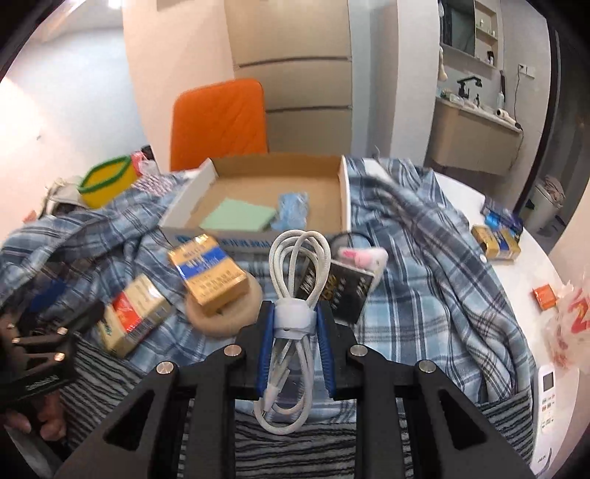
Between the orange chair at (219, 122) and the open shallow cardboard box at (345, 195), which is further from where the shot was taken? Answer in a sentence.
The orange chair is further away.

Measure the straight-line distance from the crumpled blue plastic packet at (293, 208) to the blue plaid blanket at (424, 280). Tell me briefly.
approx 17.6 centimetres

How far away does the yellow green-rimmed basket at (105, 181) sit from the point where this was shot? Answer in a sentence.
It's about 31.2 centimetres away.

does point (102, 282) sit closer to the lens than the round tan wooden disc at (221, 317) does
No.

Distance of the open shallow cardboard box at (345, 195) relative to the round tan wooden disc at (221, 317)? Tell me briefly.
Approximately 20.2 centimetres.

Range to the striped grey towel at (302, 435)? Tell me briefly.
Estimated at 12.0 centimetres.

